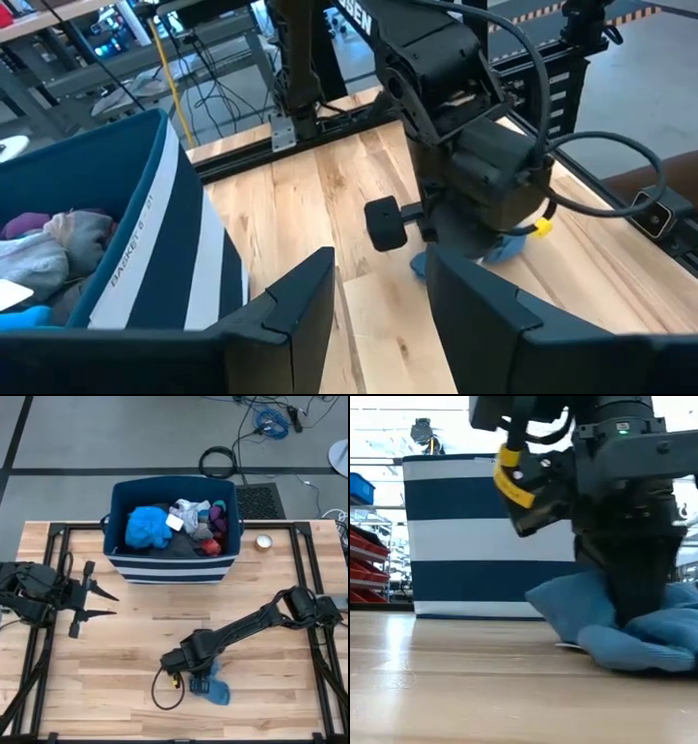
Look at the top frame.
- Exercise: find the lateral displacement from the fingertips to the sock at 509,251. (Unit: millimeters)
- Close to 186 mm right.
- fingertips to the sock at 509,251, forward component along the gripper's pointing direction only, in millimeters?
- Roughly 296 mm.
